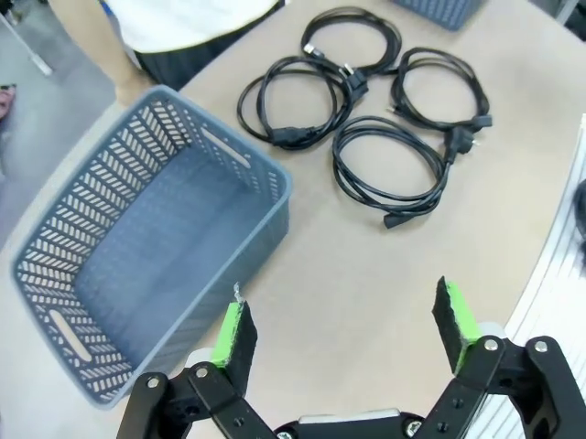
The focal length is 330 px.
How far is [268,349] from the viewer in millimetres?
377

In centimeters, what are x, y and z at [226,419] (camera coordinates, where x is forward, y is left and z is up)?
(7.4, 1.7, -5.0)

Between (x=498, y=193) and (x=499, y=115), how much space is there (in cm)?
14.6

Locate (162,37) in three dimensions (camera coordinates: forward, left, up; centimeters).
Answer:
(47.0, 22.3, 31.8)

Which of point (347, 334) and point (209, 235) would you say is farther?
point (209, 235)

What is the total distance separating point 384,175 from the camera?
434 mm

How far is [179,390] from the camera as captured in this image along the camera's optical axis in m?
0.091

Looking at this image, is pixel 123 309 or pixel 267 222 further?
pixel 123 309

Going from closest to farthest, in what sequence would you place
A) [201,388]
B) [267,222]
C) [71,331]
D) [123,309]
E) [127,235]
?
1. [201,388]
2. [267,222]
3. [71,331]
4. [123,309]
5. [127,235]

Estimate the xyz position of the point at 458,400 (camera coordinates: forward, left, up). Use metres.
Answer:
(0.068, -0.041, -0.044)

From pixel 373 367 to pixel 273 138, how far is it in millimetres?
313

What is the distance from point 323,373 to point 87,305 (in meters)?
0.337

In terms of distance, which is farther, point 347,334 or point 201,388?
point 347,334

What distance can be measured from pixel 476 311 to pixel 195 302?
1.110 ft

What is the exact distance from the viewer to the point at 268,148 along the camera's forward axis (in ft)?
1.495

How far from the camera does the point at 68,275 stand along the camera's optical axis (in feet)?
1.305

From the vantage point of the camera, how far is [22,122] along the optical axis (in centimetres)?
169.6

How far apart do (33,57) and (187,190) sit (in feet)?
8.853

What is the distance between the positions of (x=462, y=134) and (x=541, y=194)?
169 millimetres

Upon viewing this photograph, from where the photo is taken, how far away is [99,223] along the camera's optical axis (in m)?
0.405

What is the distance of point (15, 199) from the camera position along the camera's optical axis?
1524mm

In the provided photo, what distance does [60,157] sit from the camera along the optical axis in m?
1.568

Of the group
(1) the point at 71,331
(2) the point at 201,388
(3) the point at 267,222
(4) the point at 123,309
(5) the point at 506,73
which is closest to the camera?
(2) the point at 201,388
